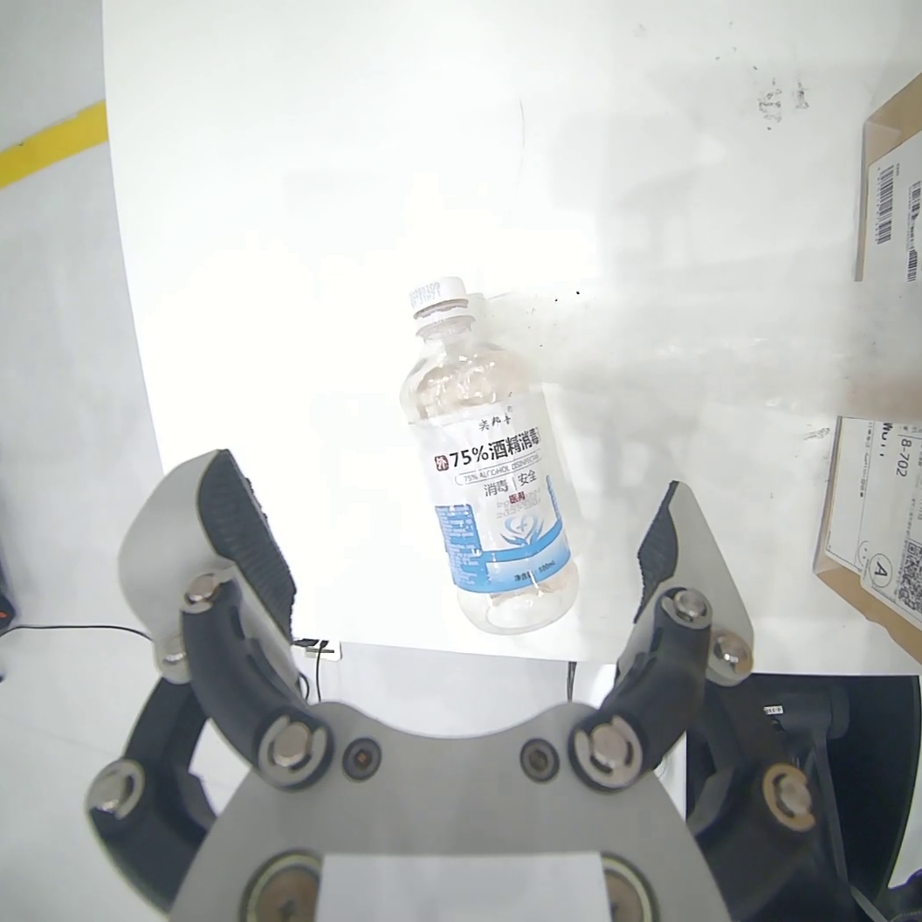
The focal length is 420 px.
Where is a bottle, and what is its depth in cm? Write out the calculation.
Location: (475, 411)
Edge pixels: (438, 280), (538, 627)
Size in the image = sqrt((538 - 438)^2 + (627 - 280)^2) = 361 px
True size: about 17.4 cm
Depth = focal length * true size / size in the image = 420 * 17.4 / 361 = 20.2 cm
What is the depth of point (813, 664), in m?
0.239
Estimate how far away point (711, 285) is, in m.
0.211
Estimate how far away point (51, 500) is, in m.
1.180
